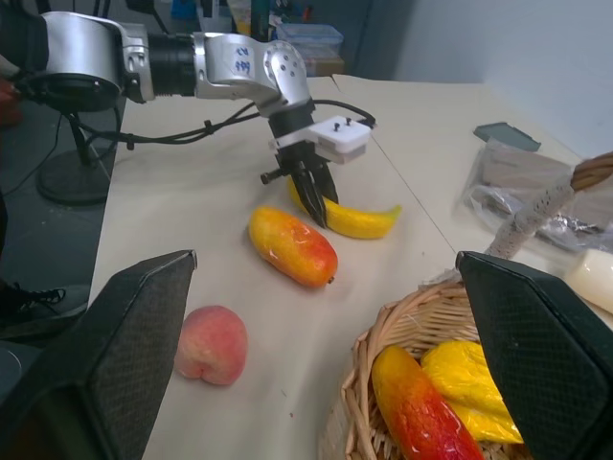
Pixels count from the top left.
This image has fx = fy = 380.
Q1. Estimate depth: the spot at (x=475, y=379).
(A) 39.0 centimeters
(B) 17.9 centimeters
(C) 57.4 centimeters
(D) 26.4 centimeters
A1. (D)

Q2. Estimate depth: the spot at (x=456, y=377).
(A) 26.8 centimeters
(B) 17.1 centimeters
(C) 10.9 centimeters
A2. (A)

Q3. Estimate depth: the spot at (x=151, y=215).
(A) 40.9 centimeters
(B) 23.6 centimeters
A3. (A)

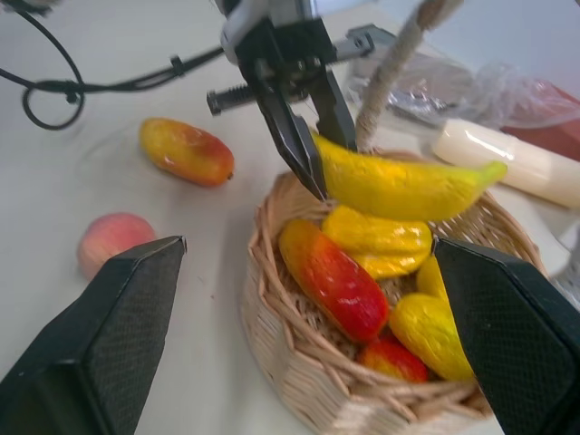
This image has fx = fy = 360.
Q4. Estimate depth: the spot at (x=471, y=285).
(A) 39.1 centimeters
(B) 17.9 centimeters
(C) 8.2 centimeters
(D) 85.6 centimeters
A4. (C)

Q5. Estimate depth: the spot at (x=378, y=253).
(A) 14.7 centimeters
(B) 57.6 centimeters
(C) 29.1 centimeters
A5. (C)

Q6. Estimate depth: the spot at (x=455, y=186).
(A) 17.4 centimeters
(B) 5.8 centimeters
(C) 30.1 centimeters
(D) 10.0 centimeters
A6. (A)

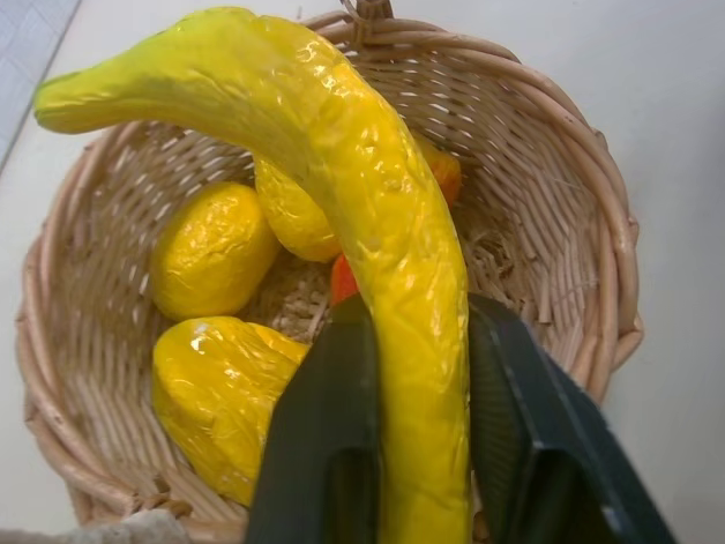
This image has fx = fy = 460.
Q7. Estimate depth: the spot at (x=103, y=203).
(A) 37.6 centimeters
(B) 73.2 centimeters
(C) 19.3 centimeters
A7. (C)

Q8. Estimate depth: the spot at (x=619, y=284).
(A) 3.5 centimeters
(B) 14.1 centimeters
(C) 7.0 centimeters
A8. (B)

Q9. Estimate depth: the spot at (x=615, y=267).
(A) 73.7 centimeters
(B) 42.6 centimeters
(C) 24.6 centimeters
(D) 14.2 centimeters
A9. (D)

